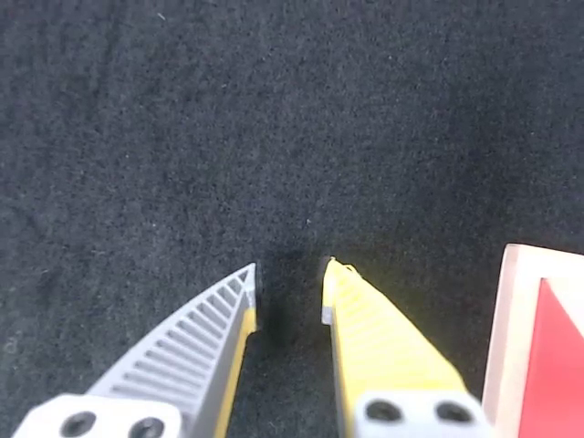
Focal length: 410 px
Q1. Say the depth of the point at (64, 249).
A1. 135mm.

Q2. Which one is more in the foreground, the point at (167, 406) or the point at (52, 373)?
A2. The point at (167, 406).

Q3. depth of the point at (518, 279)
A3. 145mm.

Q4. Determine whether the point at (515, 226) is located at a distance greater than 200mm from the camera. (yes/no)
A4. No.

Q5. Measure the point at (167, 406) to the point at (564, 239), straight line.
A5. 152mm.

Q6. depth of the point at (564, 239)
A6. 155mm.

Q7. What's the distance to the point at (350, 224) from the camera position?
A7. 146mm.

